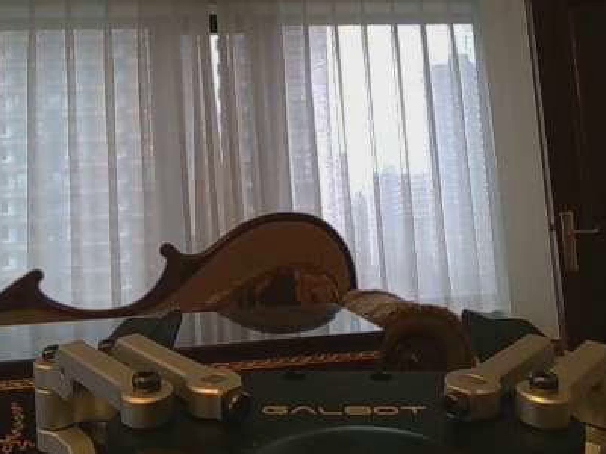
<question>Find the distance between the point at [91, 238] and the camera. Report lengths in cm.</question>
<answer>306.7 centimetres</answer>
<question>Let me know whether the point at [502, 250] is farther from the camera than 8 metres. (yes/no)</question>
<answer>no</answer>
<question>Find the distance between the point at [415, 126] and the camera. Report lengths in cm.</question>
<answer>336.0 centimetres</answer>
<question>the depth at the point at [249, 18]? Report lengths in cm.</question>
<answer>325.3 centimetres</answer>
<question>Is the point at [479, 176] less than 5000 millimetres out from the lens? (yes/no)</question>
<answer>yes</answer>
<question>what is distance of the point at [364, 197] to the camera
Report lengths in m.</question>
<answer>3.308 metres</answer>
